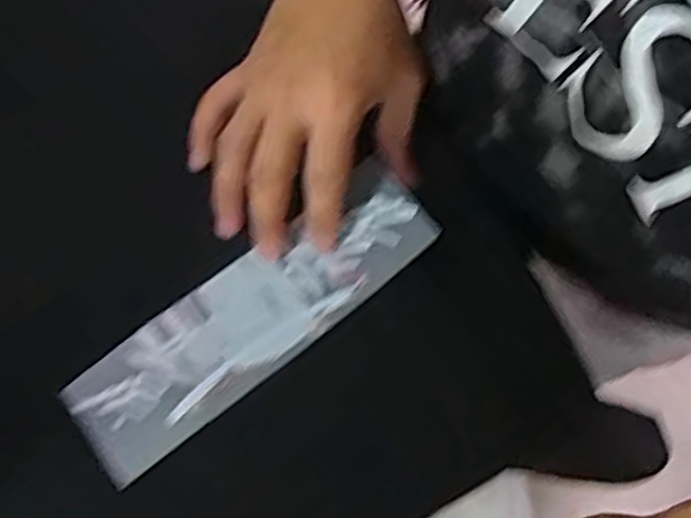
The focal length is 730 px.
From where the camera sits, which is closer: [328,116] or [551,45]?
[551,45]

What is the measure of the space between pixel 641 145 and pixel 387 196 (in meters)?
0.149

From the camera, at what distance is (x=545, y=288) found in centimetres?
47.4

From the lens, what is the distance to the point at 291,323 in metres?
0.397

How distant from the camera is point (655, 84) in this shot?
10.35 inches

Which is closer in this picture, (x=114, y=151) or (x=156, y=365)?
(x=156, y=365)

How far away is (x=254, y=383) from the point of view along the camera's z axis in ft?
1.285

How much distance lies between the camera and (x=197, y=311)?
40.3 cm

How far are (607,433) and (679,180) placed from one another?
25.2 cm

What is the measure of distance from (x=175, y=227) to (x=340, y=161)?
17.9 centimetres

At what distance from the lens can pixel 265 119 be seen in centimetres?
37.7

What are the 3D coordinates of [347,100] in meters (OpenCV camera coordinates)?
(0.001, -0.079, 0.359)

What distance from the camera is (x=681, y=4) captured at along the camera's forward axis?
231 millimetres

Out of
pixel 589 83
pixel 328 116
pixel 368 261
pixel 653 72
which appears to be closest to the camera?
pixel 653 72

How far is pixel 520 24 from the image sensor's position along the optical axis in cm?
30.3

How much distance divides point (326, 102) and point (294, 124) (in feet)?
0.070

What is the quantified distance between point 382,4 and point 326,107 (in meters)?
0.060

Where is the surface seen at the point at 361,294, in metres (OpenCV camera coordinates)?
(0.009, 0.019, 0.396)

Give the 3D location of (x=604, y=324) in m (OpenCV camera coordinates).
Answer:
(0.170, 0.043, 0.469)

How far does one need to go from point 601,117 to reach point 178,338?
24.5 cm

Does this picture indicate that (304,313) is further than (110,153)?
No

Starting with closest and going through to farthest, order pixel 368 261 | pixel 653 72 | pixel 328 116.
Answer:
pixel 653 72
pixel 328 116
pixel 368 261

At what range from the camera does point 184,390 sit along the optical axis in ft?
1.296
